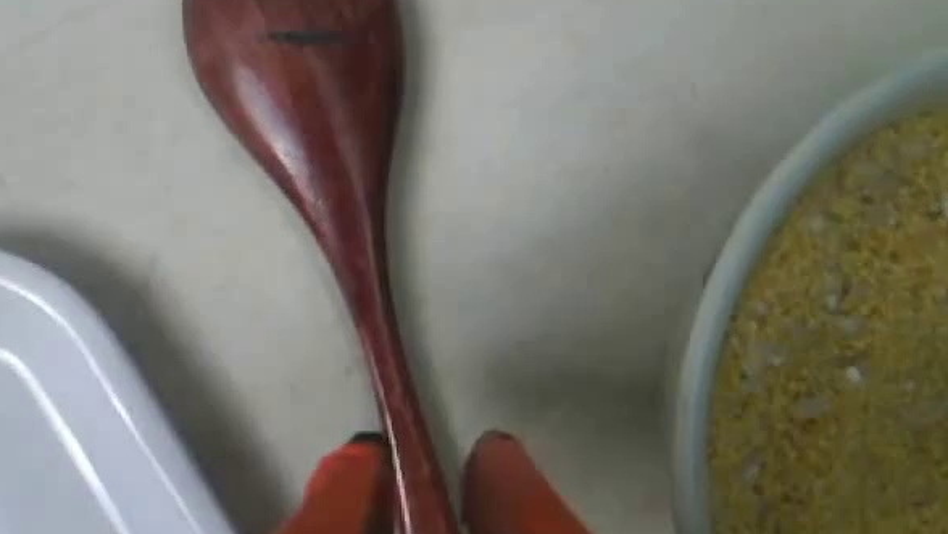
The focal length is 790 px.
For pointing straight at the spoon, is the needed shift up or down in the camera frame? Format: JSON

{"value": "up"}

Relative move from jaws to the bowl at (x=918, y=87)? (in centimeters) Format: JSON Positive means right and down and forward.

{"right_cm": 6.9, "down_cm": -5.7, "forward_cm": 1.8}

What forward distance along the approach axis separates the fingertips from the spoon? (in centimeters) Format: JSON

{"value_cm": 4.5}

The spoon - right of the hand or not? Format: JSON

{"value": false}

